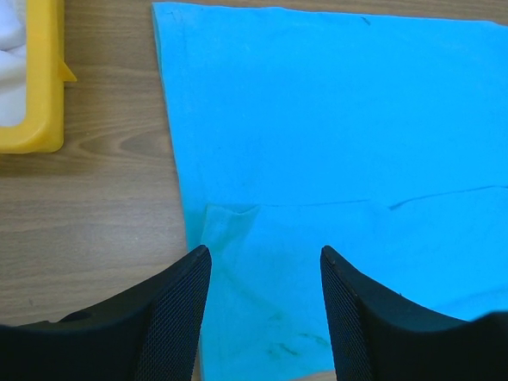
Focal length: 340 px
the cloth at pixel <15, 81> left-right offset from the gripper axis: 17cm left.
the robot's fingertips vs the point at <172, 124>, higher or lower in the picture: Lower.
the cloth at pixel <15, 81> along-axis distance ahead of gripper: 13cm.
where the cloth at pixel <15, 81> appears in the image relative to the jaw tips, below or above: Above.
